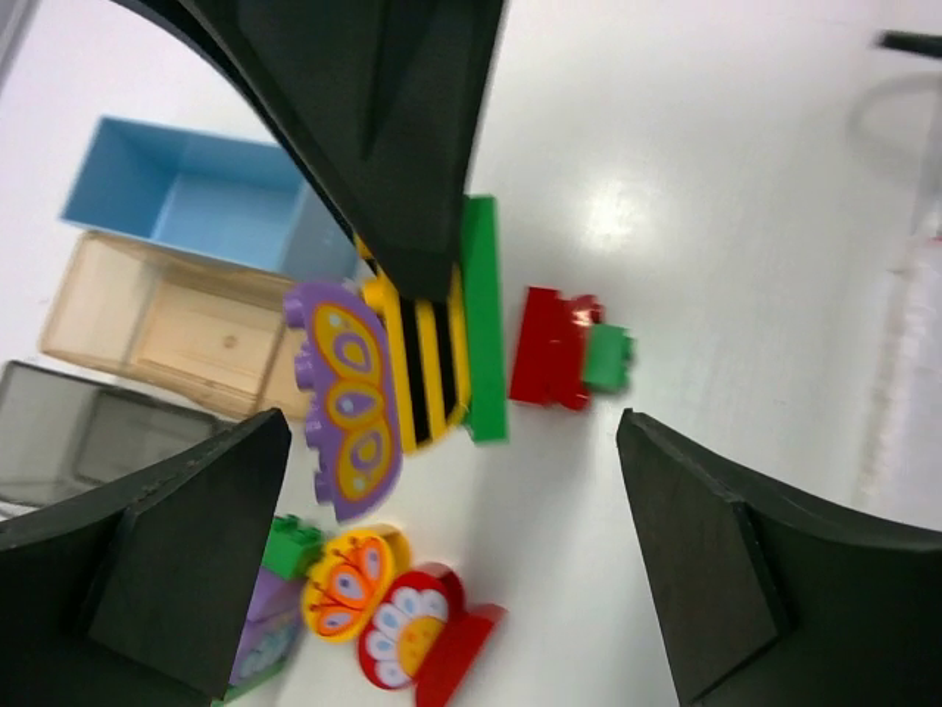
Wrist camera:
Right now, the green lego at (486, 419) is 0.010 metres from the gripper tips.
